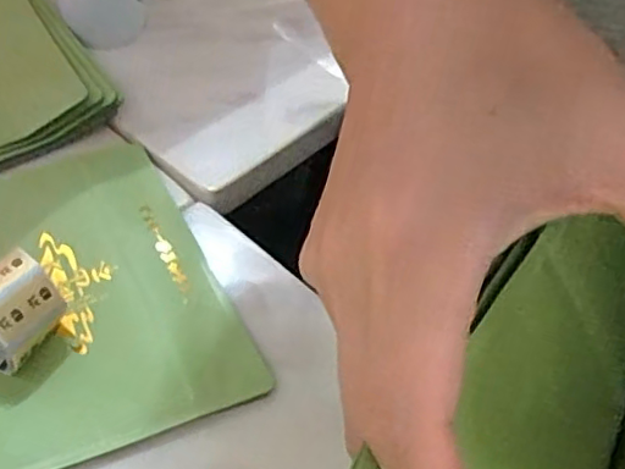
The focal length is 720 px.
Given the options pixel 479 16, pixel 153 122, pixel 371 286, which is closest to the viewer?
pixel 371 286

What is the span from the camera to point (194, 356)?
414mm

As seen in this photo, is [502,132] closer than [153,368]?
Yes

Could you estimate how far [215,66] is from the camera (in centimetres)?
62.3

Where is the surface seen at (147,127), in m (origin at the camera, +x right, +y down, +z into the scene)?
(-0.126, -0.081, 0.549)

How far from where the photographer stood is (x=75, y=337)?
41.3 cm

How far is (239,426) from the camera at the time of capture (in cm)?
39.5

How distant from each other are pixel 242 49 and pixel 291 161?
130mm

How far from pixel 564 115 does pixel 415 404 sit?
0.068 meters

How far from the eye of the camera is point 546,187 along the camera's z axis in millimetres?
166

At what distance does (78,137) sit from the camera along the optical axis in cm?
52.0

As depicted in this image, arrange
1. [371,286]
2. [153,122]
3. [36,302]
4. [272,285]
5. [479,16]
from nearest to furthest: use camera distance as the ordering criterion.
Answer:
[371,286], [479,16], [36,302], [272,285], [153,122]

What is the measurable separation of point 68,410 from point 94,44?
1.059 ft

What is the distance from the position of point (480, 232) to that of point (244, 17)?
1.841 ft

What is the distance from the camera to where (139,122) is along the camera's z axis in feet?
1.817

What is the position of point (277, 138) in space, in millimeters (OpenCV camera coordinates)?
(-28, -69, 551)

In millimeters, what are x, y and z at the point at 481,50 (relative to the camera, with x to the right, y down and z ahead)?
(36, -39, 179)

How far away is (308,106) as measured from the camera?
579mm

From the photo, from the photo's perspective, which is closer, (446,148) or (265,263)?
(446,148)

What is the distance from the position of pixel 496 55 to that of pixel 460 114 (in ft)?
0.056

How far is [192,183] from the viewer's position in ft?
1.685

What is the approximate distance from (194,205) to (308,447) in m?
0.195
